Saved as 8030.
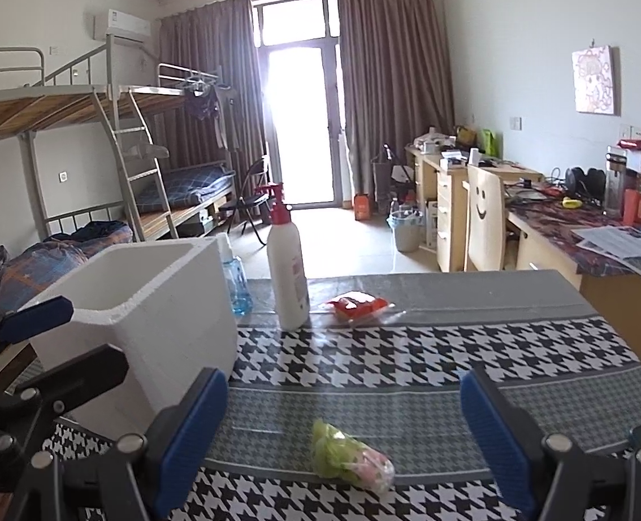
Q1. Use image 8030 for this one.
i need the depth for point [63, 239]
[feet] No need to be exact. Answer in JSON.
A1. {"answer_ft": 6}

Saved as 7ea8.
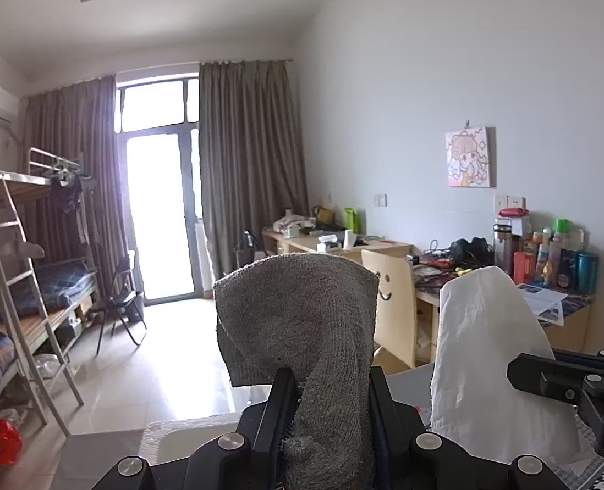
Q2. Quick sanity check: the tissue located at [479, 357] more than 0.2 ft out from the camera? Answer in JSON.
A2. {"answer": true}

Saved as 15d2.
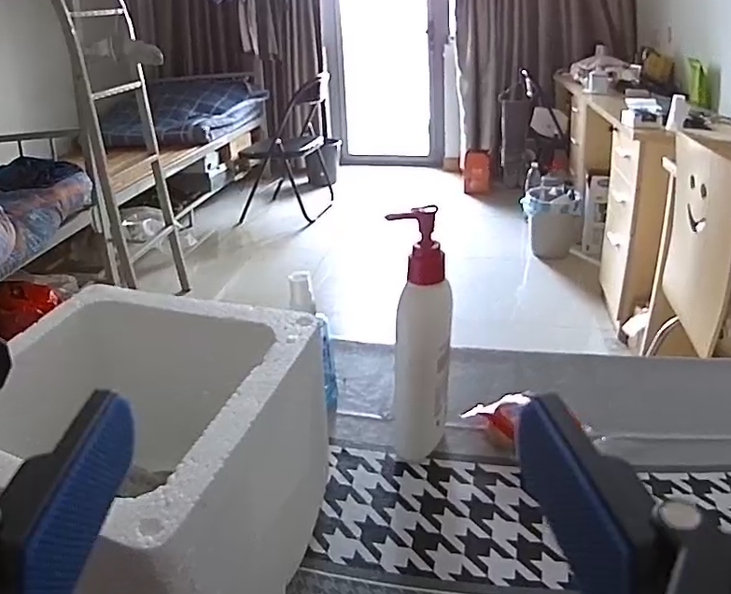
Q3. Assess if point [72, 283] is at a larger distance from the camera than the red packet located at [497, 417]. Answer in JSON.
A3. {"answer": true}

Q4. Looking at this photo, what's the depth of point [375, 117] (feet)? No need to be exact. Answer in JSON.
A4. {"answer_ft": 12}

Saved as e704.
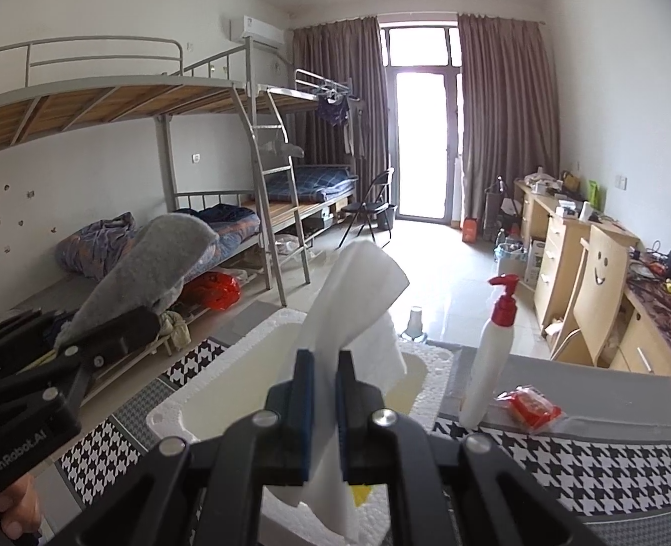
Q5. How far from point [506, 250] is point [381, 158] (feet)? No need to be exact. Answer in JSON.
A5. {"answer_ft": 6}

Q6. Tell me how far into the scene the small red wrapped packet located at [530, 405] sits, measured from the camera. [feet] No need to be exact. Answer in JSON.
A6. {"answer_ft": 1}

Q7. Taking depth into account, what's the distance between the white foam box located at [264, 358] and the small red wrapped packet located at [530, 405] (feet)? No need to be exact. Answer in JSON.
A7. {"answer_ft": 1}

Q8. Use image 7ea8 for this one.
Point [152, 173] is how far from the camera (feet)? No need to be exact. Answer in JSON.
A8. {"answer_ft": 11}

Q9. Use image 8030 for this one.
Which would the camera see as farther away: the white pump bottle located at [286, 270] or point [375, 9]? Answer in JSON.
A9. {"answer": "point [375, 9]"}

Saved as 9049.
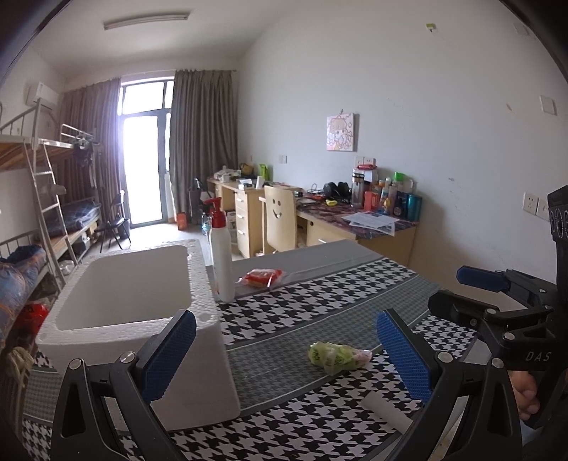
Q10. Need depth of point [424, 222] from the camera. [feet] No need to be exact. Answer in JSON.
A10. {"answer_ft": 3}

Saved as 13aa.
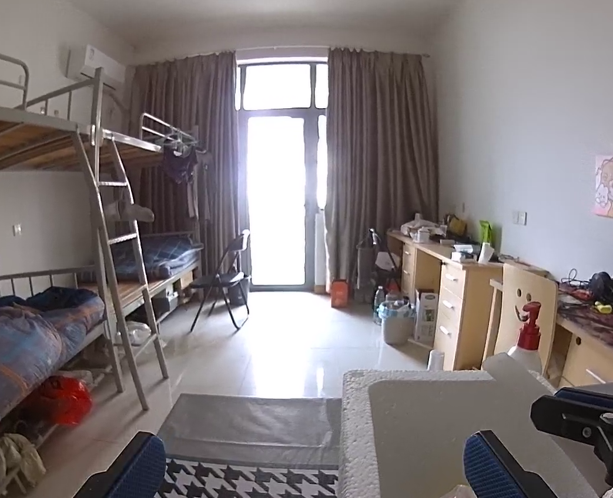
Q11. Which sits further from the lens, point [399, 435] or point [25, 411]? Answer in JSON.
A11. {"answer": "point [25, 411]"}

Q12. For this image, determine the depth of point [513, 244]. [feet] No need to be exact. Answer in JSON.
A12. {"answer_ft": 7}

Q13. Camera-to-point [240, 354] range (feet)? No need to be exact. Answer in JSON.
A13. {"answer_ft": 8}

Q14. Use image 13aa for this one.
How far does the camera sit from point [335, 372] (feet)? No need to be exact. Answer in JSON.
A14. {"answer_ft": 7}

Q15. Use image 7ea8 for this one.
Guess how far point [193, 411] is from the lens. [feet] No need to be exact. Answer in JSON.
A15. {"answer_ft": 5}

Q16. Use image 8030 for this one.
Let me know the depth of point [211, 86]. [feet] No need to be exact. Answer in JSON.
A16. {"answer_ft": 9}

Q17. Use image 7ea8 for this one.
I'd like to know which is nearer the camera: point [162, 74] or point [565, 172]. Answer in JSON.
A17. {"answer": "point [565, 172]"}

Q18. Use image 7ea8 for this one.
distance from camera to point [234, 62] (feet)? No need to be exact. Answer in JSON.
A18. {"answer_ft": 11}

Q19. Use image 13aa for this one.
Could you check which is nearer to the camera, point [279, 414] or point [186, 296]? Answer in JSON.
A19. {"answer": "point [279, 414]"}

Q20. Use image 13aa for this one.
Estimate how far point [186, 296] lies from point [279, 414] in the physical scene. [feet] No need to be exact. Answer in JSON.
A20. {"answer_ft": 10}

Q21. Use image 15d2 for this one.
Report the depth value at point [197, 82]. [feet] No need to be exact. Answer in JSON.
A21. {"answer_ft": 12}

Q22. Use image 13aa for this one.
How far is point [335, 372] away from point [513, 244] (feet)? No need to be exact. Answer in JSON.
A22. {"answer_ft": 5}

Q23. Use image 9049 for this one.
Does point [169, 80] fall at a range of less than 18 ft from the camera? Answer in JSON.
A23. {"answer": true}

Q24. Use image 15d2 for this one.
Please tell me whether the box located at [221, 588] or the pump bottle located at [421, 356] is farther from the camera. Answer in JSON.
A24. {"answer": "pump bottle"}

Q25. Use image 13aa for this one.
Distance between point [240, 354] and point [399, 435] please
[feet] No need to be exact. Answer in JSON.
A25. {"answer_ft": 7}

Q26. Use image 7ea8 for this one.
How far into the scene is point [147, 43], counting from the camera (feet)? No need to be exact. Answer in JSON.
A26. {"answer_ft": 10}

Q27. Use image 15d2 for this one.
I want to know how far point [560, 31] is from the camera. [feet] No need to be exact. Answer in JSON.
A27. {"answer_ft": 10}

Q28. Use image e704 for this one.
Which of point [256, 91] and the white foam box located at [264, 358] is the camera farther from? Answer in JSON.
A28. {"answer": "point [256, 91]"}

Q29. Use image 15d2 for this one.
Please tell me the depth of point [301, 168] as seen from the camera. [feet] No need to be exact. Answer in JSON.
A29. {"answer_ft": 11}

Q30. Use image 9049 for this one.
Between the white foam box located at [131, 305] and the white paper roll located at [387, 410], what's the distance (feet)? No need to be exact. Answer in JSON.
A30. {"answer_ft": 1}

